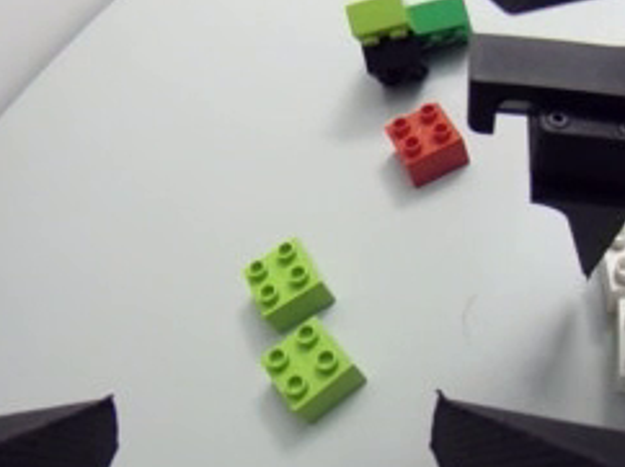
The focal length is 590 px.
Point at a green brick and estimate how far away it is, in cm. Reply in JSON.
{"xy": [316, 377], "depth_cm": 23.5}
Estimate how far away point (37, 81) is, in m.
0.599
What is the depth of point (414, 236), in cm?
27.3
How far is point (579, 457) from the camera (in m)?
0.061
